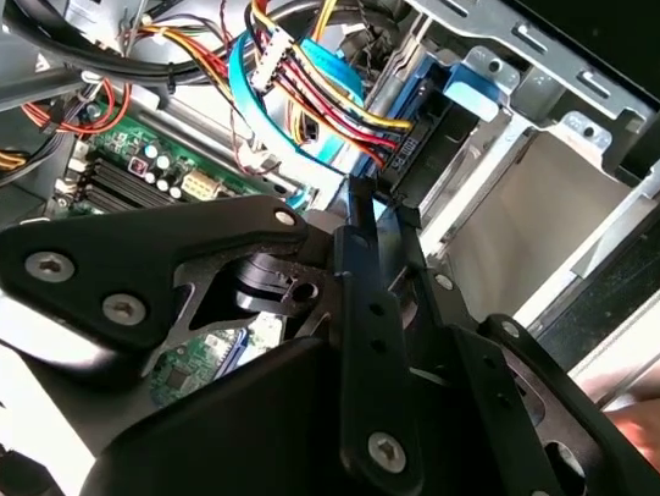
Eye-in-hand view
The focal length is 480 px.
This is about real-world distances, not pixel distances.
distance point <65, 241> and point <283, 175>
9.9 inches

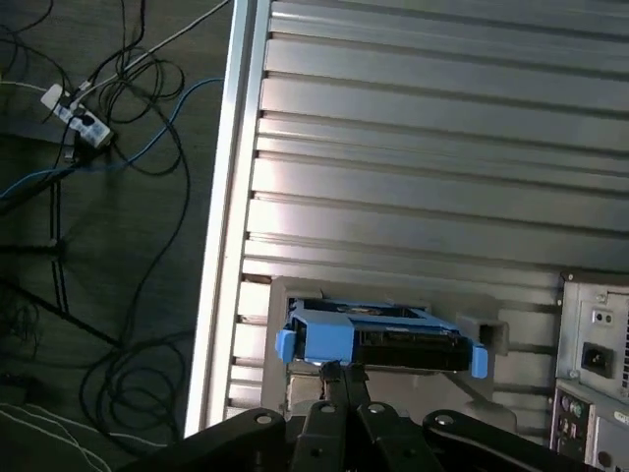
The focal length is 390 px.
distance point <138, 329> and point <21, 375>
15.0 inches

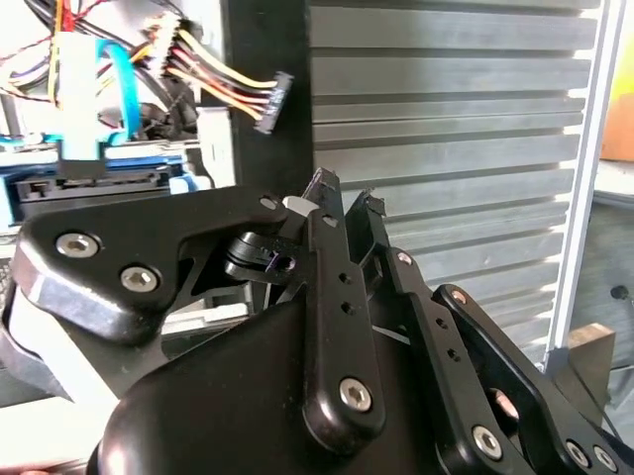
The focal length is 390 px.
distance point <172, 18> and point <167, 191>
2.9 inches

